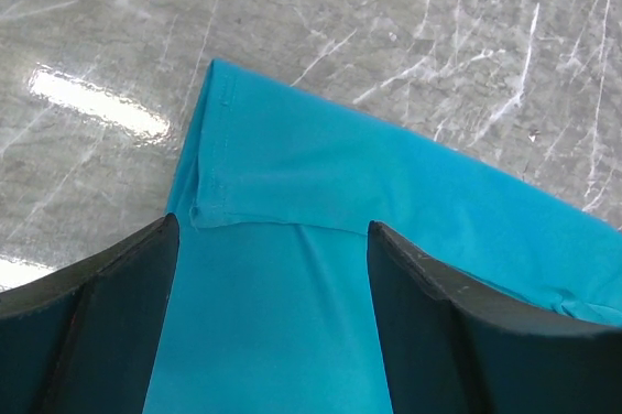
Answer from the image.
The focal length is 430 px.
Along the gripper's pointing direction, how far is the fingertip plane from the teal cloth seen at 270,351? About 20 millimeters, forward only.
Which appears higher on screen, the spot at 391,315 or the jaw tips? In the photo, the jaw tips appear higher than the spot at 391,315.
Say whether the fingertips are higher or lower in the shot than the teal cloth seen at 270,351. The fingertips are higher in the shot.
